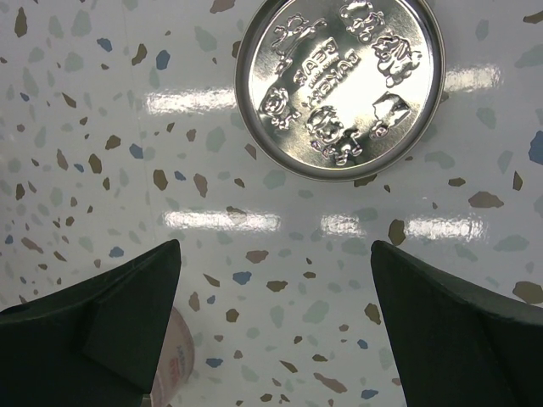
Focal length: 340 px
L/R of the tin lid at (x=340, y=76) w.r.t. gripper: Right
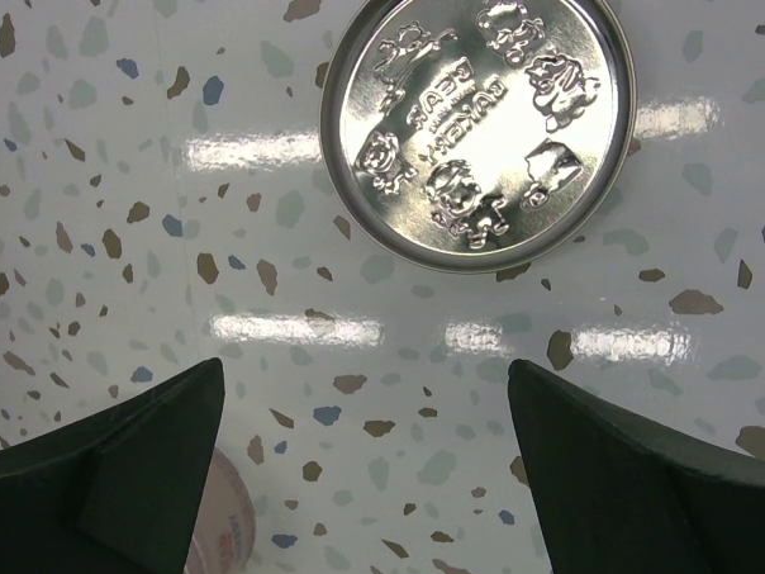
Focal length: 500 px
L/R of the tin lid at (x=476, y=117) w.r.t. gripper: Right
